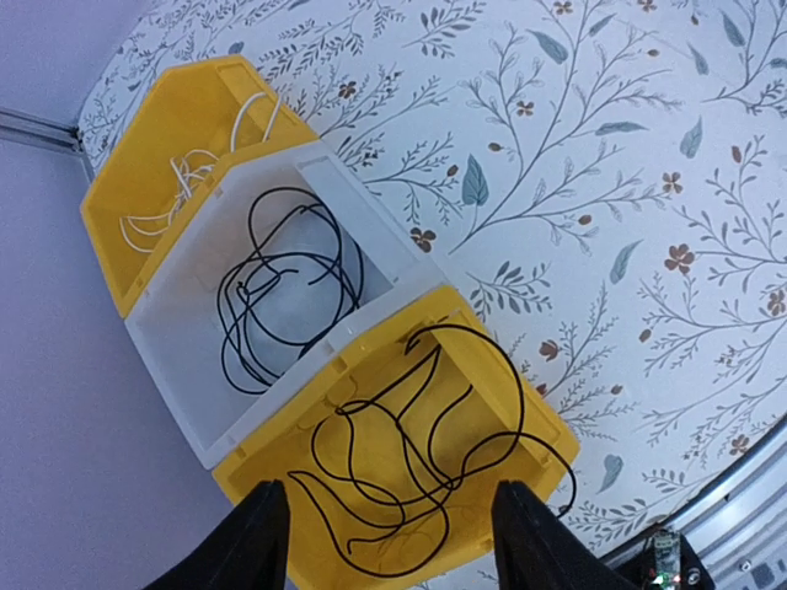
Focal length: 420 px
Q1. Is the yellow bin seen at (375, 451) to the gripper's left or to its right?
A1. left

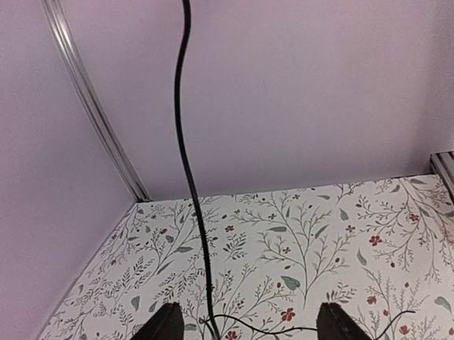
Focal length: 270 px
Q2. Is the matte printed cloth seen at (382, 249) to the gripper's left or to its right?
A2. right

